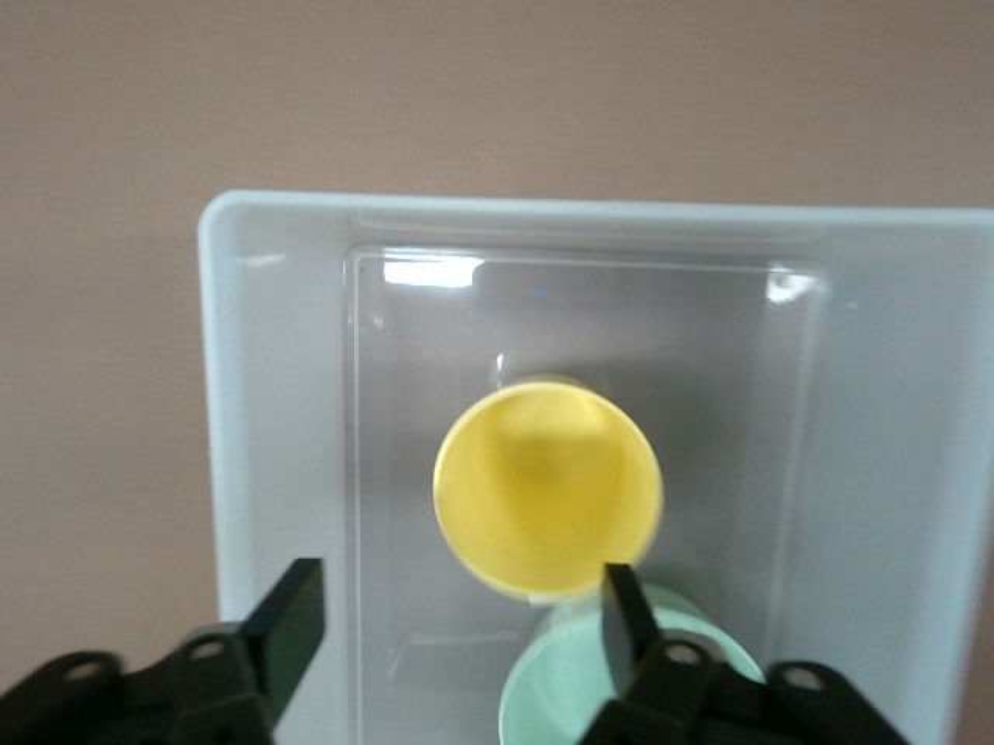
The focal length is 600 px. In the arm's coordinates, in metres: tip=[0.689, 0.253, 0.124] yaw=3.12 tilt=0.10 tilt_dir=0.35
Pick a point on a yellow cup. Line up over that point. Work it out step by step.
Yellow cup: at (547, 474)
Spot straight below the gripper: (497, 499)
Offset right in the picture ≈ 0.020 m
Offset up in the picture ≈ 0.001 m
Picture right, in the arm's axes = (cos(yaw), sin(yaw)) = (cos(3.12), sin(3.12)) = (-1.000, 0.022)
Picture up, in the arm's axes = (-sin(yaw), cos(yaw)) = (-0.022, -1.000)
Move = offset right × picture right + offset up × picture up = 0.020 × (-1.000, 0.022) + 0.001 × (-0.022, -1.000) = (-0.020, -0.001) m
New position = tip + move = (0.689, 0.253) + (-0.020, -0.001) = (0.669, 0.252) m
Distance to move = √((-0.020)² + (-0.001)²) = 0.02002 m
Lined up before the move (within 0.02 m)? 0.02002 ≥ 0.02, so no
